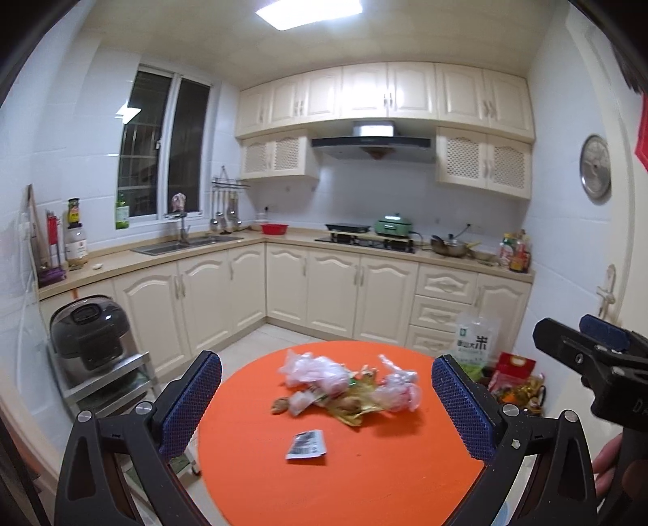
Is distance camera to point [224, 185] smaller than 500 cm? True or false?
True.
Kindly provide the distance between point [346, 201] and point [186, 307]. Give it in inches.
Roughly 67.7 in.
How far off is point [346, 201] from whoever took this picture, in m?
Roughly 2.415 m.
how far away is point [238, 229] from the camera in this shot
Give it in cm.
Roughly 250.5 cm.
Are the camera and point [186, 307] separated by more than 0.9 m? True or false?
True.
